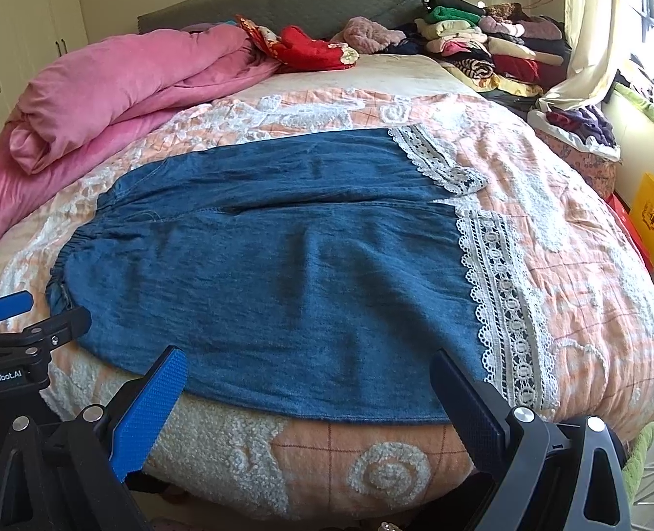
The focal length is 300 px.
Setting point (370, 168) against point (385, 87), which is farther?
point (385, 87)

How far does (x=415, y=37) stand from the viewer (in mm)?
1400

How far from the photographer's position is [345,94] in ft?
2.08

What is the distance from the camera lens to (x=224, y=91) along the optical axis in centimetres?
77.6

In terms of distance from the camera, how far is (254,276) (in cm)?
25.0

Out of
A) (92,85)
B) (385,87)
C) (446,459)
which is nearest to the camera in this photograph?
(446,459)

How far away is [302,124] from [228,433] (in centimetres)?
47.5

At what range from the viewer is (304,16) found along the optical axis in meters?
1.48

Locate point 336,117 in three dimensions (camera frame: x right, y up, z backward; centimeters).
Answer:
(2.0, 26.5, -49.2)

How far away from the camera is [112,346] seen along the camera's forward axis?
0.674ft

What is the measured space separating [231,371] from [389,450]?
0.13m

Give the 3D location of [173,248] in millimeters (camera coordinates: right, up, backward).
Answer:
(-153, 17, -272)

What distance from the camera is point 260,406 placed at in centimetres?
18.4

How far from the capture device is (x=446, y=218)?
27.8cm

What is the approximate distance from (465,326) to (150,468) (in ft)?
0.98

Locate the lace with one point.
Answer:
[502,303]

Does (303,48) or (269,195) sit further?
(303,48)

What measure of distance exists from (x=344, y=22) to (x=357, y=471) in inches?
86.12
